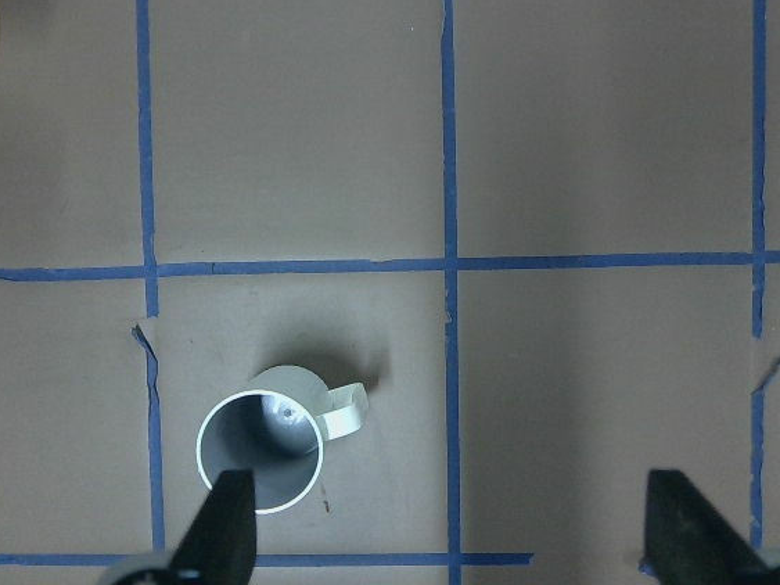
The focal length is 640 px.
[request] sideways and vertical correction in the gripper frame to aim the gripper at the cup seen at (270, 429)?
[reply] Move 11.6 cm to the left and 12.3 cm down.
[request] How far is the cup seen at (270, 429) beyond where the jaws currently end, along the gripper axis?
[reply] Close to 34.5 cm.
